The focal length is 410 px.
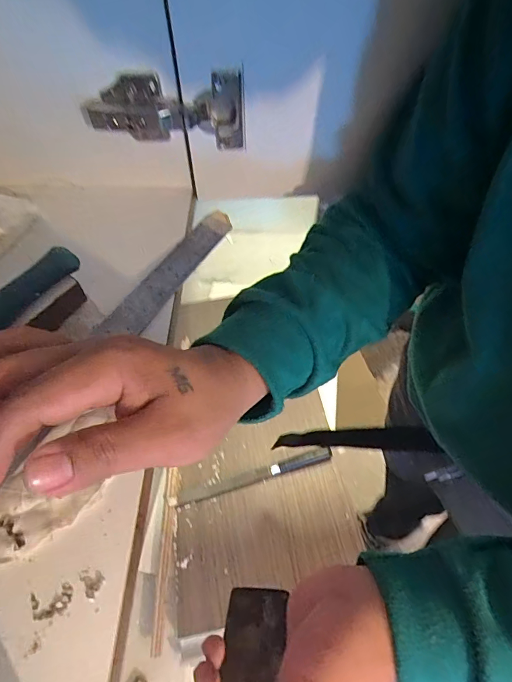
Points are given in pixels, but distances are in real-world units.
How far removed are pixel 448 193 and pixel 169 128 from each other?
0.705ft

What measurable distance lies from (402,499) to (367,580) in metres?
0.794

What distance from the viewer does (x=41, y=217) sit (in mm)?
361

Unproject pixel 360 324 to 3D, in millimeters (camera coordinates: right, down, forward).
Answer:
(77, -12, 300)

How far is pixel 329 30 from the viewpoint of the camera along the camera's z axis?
0.295m

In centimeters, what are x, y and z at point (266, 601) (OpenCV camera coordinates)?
(0.7, 17.6, 27.5)

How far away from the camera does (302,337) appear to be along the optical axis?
27.5cm

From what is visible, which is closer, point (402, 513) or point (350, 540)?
point (350, 540)

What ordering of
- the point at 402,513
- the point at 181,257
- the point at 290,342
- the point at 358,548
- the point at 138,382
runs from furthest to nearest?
the point at 402,513 > the point at 358,548 > the point at 181,257 > the point at 290,342 > the point at 138,382

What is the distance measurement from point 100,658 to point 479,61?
0.356 metres

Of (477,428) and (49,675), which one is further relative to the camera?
(477,428)

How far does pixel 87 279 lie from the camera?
0.334m

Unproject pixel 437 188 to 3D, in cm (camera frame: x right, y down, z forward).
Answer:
(12.1, -10.1, 27.0)

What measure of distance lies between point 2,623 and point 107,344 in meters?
0.151

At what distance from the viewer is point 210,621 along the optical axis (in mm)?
683

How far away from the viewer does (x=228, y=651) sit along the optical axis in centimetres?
25.2

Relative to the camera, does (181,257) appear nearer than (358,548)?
Yes

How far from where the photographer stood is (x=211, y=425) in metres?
0.205

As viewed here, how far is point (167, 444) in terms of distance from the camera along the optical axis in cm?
18.5

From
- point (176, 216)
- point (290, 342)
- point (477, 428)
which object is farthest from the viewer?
point (176, 216)

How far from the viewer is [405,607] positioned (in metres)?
0.226

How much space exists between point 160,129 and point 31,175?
0.480 feet

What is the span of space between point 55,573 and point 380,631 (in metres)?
0.175
